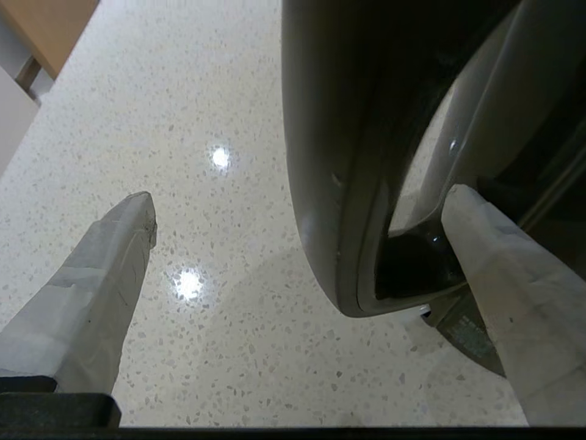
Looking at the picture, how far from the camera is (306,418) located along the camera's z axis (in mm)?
202

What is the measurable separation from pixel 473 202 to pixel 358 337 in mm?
125

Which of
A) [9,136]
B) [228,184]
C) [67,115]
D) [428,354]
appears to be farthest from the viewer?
[9,136]

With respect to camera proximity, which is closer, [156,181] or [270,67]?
[156,181]

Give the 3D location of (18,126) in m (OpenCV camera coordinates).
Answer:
(-0.864, -0.296, 1.171)

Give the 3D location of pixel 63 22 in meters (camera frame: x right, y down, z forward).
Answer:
(-0.883, -0.761, 1.448)

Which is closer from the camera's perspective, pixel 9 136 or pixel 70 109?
pixel 70 109

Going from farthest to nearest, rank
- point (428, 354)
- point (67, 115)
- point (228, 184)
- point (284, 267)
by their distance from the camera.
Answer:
point (67, 115) > point (228, 184) > point (284, 267) > point (428, 354)

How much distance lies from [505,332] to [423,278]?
4.5 cm

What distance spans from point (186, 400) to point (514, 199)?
0.612 feet

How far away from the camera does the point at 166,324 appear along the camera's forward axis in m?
0.234

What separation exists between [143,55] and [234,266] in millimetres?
243

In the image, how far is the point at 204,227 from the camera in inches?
10.43

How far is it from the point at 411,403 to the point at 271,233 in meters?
0.124

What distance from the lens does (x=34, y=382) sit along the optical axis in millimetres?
67

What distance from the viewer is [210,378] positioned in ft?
0.708

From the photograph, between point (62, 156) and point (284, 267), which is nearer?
point (284, 267)

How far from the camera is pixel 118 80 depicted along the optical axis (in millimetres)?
351

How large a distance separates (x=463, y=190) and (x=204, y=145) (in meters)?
0.221

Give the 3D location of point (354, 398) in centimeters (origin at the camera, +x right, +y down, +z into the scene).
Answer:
(3.1, 9.2, 20.5)

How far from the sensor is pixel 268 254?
0.250 m

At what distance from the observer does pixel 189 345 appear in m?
0.226

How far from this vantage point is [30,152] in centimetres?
31.8
